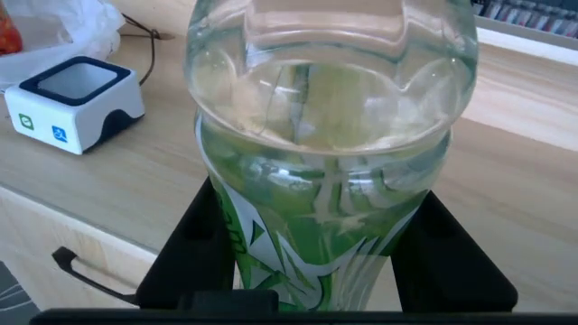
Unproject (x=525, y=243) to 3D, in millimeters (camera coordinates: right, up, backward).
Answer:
(297, -101, -366)

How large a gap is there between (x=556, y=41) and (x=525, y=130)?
201 mm

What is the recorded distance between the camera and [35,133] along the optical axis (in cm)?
34.7

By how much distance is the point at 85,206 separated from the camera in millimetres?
306

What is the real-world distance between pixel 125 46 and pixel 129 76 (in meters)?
0.281

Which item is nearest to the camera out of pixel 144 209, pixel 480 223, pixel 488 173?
pixel 144 209

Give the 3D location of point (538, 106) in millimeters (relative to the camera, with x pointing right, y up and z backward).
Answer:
(461, 103, -538)

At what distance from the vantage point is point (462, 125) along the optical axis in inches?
22.14

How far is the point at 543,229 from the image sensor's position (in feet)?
1.273

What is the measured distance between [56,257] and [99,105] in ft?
0.607

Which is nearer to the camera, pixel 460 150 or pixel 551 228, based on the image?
pixel 551 228

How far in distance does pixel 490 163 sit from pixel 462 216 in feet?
0.530

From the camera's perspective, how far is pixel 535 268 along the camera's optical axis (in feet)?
1.117

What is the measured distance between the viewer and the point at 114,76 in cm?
37.7

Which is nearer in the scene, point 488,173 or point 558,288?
point 558,288

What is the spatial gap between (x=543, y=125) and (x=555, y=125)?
1.9 centimetres

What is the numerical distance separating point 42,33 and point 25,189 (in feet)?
1.385

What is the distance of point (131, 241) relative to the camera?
284 mm

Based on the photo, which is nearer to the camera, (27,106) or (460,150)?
(27,106)

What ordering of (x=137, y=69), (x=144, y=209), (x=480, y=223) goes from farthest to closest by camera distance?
1. (x=137, y=69)
2. (x=480, y=223)
3. (x=144, y=209)

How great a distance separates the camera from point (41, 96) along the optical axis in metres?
0.331

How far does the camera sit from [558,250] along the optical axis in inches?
14.43

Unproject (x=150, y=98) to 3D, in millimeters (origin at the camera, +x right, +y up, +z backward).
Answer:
(-220, 102, -470)
